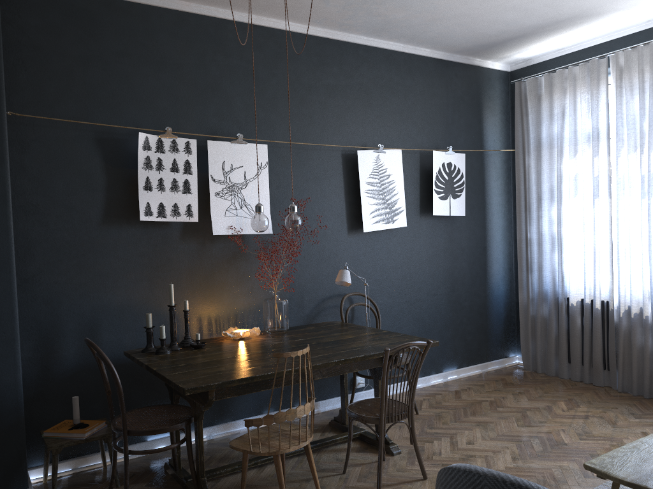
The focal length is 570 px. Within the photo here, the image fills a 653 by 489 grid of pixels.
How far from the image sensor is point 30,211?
334 cm

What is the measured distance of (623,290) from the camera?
4.59m

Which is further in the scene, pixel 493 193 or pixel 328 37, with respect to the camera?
pixel 493 193

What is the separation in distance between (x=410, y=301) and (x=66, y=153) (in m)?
2.98

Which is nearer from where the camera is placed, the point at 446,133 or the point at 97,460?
the point at 97,460

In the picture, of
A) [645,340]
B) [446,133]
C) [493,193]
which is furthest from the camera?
[493,193]

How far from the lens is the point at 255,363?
9.94ft

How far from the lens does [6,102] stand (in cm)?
327

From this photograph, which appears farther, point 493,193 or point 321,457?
point 493,193

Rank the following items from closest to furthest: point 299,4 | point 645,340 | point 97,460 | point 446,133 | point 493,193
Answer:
point 97,460, point 299,4, point 645,340, point 446,133, point 493,193

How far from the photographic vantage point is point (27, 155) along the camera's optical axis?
333cm

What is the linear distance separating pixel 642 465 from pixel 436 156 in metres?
3.38

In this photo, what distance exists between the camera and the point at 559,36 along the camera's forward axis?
480cm

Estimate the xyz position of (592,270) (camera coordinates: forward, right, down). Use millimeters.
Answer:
(4891, 2297, 151)

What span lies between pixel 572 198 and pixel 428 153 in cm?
131

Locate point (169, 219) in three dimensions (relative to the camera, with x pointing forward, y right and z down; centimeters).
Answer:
(370, -103, -22)

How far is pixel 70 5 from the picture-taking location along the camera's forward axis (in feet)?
11.3

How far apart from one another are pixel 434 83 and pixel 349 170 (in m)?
1.27

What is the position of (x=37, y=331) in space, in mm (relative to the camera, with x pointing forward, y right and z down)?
(3372, -1721, 465)

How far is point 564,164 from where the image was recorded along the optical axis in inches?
199

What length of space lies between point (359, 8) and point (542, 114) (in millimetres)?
2167

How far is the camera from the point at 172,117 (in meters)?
3.80

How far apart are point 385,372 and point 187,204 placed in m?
1.76
